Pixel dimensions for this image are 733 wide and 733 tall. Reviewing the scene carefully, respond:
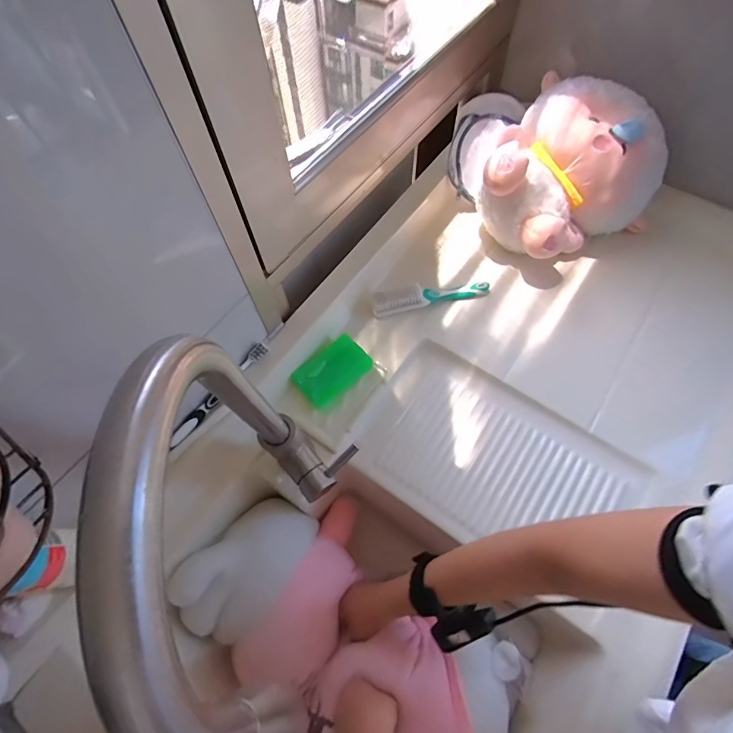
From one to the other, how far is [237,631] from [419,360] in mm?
439

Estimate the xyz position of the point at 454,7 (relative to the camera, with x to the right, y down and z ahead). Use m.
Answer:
(0.149, -0.609, 0.702)

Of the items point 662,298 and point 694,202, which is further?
point 662,298

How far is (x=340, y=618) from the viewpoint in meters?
0.550

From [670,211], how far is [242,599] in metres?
0.887

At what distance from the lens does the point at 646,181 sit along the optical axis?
65.5 cm

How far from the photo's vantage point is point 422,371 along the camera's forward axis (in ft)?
2.054

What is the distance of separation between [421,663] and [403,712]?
0.169 ft

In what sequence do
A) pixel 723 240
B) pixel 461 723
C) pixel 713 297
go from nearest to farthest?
pixel 461 723
pixel 723 240
pixel 713 297

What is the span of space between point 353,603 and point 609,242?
2.300 ft

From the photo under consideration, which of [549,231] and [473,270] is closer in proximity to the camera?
[549,231]

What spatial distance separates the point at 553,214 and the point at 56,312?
2.605 feet

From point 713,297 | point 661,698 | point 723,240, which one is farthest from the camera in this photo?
point 713,297

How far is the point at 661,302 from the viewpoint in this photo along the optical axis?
2.741 ft

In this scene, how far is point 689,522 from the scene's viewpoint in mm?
246

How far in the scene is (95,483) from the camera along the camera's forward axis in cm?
15.3

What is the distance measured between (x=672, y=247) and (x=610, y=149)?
24.3cm

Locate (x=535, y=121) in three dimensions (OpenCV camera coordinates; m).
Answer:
(0.259, -0.375, 0.633)

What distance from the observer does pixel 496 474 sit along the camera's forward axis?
0.607m

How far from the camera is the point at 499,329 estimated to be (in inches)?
25.47

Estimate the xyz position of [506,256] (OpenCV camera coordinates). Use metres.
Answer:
(0.233, -0.183, 0.688)

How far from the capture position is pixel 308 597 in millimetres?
563

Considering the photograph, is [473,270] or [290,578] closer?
[290,578]
